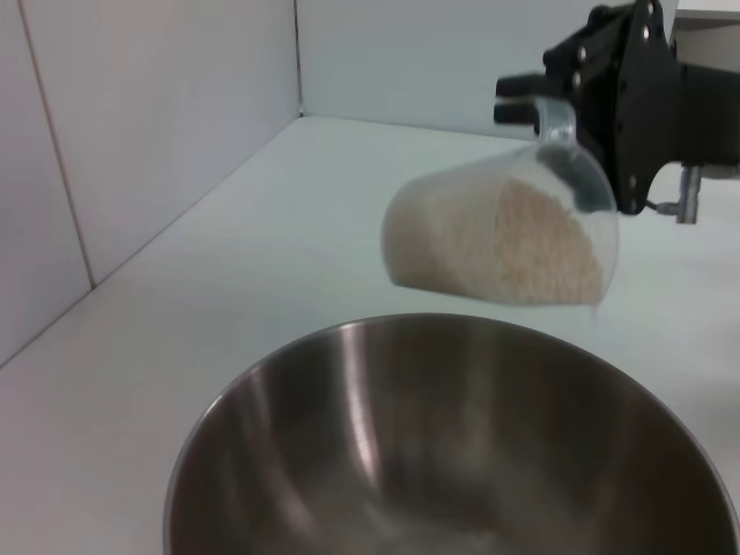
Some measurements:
What's the camera's distance to the surface at (116, 423) (inches)?
17.1 inches.

Give the 3D distance separating the surface at (141, 349) and the surface at (253, 293). (in inches)
3.8 inches.

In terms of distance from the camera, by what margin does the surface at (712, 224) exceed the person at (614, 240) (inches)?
No person visible.

Find the bowl. Give the pixel, then the depth in inches.
(463, 439), 15.2 inches

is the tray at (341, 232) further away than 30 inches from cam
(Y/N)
Can't see any tray.

